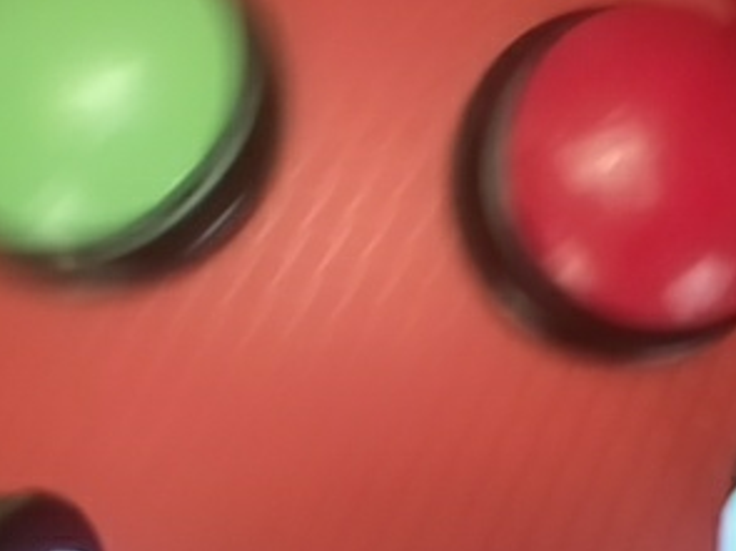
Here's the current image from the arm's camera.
Prompt: Report the depth value at the spot at pixel x=51, y=415.
Response: 19.6 centimeters

Prompt: Report the depth value at the spot at pixel x=273, y=380.
Response: 19.9 centimeters

Prompt: Report the depth value at the spot at pixel x=475, y=138.
Response: 18.6 centimeters

Prompt: Report the depth value at the spot at pixel x=325, y=238.
Response: 20.2 centimeters

Prompt: Report the depth value at the spot at pixel x=387, y=260.
Response: 20.2 centimeters

Prompt: Report the depth value at the spot at pixel x=704, y=61.
Response: 17.3 centimeters

Prompt: Kindly provide the distance between the spot at pixel x=325, y=238 and the spot at pixel x=425, y=539.
Response: 7.6 centimeters

